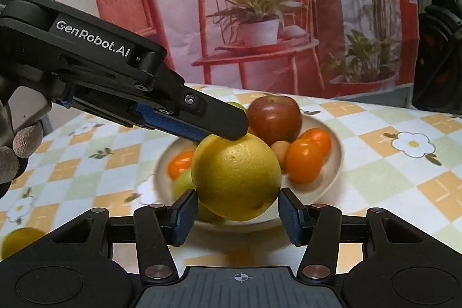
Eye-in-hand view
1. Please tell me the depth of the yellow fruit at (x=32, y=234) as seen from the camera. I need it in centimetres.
approx. 17 centimetres
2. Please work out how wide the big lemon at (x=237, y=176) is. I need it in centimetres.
approx. 5 centimetres
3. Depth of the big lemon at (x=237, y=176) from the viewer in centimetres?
approx. 13 centimetres
